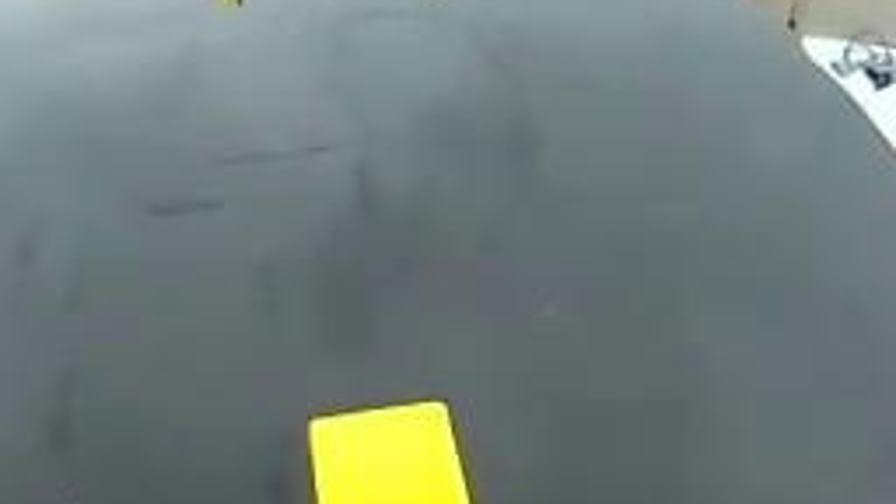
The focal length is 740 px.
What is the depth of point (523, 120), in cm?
38.0
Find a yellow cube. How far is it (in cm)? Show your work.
Position in the image: (383, 467)
Edge pixels: (317, 487), (460, 469)
Apparent size = √((460 - 317)² + (487 - 469)²) = 144 px
True size ≈ 3.0 cm
Distance = focal length · true size / apparent size = 740 · 3.0 / 144 = 15.4 cm
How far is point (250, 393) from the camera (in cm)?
27.2
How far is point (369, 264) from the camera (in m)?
0.313
